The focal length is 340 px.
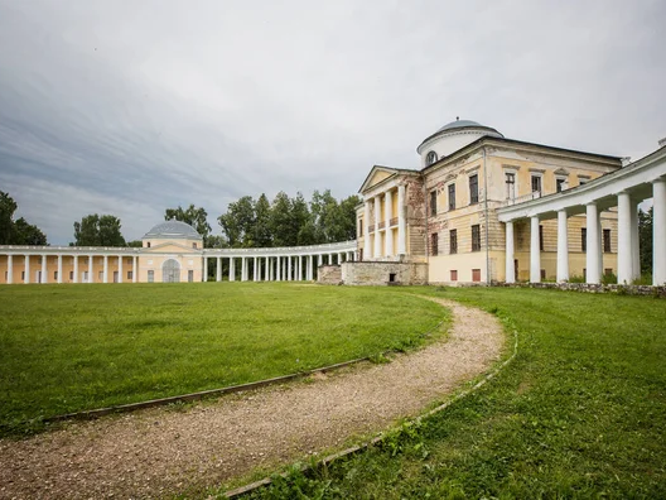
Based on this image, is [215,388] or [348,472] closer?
[348,472]

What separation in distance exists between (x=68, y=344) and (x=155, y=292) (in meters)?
14.5

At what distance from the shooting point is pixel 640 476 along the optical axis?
10.9 feet

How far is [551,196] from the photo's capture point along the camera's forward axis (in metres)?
22.1

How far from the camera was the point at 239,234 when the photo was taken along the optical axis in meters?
76.4

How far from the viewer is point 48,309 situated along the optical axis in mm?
12982

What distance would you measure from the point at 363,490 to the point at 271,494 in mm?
878

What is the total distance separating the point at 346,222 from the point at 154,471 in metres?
66.4

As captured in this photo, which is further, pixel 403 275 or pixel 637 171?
pixel 403 275

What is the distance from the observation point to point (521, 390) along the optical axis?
5494 mm

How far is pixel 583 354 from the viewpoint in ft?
22.9

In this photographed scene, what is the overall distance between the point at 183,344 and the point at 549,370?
306 inches

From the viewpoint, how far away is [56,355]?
7.08 metres

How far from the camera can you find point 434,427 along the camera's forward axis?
441 centimetres

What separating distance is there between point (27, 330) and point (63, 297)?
10761 mm

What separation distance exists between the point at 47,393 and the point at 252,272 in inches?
2730

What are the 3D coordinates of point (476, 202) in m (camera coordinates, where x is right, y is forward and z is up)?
(11.76, 27.60, 3.87)

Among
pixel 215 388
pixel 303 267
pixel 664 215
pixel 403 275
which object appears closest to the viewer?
pixel 215 388

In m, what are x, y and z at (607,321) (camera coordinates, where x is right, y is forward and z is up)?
(7.98, 9.72, -2.07)

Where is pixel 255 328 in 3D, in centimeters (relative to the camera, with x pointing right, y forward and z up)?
(-220, 976, -225)

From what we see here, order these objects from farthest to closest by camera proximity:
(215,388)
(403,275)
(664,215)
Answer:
(403,275) → (664,215) → (215,388)

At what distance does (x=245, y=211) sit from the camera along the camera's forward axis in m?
75.3

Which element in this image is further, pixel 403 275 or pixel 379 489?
pixel 403 275
